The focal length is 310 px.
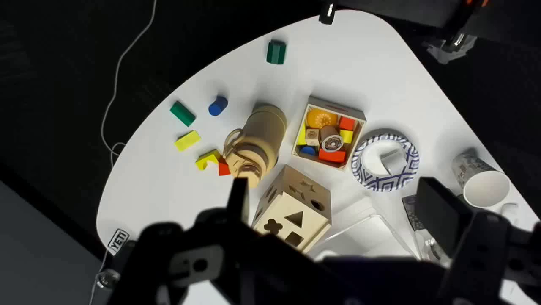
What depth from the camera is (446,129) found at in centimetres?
71.3

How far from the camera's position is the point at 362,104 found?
28.27 inches

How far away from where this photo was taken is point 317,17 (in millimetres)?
654

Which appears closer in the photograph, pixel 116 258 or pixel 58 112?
pixel 116 258

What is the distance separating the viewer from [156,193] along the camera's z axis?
3.069 feet

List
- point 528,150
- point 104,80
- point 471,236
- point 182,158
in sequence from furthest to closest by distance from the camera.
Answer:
point 104,80 > point 528,150 > point 182,158 > point 471,236

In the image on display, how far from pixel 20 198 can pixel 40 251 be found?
0.384m

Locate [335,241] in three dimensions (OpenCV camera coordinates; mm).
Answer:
(177, 250, 879)

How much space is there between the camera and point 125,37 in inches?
61.34

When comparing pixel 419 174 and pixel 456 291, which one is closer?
pixel 456 291

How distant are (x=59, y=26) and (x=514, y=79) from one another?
7.244ft

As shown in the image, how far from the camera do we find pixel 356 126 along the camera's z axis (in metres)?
0.708

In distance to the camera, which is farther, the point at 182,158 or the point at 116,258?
the point at 116,258

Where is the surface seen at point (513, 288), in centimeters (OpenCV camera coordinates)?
(67.6, 38.0, 87.5)

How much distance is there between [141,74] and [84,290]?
153.1 centimetres

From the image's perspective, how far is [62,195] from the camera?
208.2cm

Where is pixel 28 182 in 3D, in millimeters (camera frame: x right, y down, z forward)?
(-1643, 194, 2080)

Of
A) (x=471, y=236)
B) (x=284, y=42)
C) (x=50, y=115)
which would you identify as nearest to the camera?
(x=471, y=236)

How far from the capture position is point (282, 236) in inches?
29.04

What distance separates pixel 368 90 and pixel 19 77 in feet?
6.512

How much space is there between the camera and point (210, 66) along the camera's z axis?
74.0 cm

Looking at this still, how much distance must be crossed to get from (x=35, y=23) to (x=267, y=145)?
1.732 metres

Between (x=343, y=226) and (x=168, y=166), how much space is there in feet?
1.716
